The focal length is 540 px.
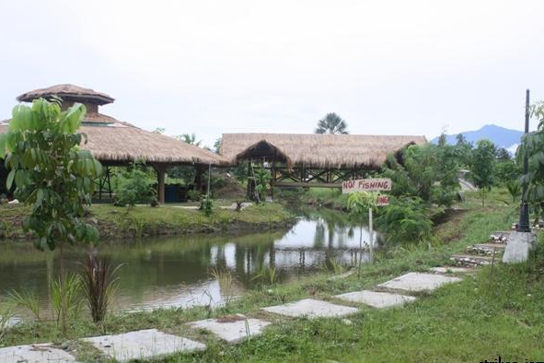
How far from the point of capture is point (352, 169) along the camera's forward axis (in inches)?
903

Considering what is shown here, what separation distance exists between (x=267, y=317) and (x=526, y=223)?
3.15 m

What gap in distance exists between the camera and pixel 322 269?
10042mm

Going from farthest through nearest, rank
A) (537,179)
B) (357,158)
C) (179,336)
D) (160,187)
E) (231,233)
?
(357,158) > (160,187) > (231,233) > (537,179) > (179,336)

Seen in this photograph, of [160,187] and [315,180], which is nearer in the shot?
[160,187]

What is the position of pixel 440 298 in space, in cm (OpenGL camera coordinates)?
(149, -104, -483)

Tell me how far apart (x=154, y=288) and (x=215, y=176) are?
17229mm

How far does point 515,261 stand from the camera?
224 inches

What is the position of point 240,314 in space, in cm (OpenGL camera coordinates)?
(-25, -106, -434)

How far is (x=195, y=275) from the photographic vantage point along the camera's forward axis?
30.7 feet

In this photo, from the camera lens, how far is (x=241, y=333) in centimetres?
378

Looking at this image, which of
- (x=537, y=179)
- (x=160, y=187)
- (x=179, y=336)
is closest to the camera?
(x=179, y=336)

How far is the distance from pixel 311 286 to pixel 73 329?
2722 millimetres

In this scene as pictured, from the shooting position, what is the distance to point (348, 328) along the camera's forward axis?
3.92 metres

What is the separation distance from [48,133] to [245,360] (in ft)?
6.87

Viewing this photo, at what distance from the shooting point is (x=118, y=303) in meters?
6.88

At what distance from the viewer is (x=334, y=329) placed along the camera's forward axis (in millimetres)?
3876

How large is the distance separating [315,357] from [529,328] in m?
1.68

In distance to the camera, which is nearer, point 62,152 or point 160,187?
point 62,152

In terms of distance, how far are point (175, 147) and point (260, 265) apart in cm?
954

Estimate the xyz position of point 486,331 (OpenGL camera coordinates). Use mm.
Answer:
(1521, -1061, -3863)

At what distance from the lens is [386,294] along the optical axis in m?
5.17

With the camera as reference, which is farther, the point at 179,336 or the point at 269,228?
the point at 269,228
